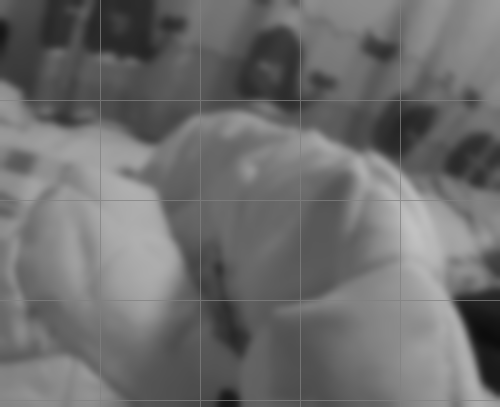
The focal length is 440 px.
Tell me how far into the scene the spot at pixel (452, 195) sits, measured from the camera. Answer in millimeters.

It's 1394mm away.

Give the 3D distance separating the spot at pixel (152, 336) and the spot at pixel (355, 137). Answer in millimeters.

Estimated: 1181mm.

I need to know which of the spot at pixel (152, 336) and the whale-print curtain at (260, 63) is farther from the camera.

The whale-print curtain at (260, 63) is deeper.

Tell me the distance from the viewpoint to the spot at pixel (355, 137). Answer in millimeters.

1246mm from the camera.

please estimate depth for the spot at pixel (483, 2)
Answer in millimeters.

Roughly 1139mm from the viewpoint.

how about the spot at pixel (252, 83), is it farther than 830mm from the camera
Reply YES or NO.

YES

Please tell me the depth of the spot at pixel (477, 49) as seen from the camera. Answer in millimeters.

It's roughly 1217mm from the lens.

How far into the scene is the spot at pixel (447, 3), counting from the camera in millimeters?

It's 1114mm away.

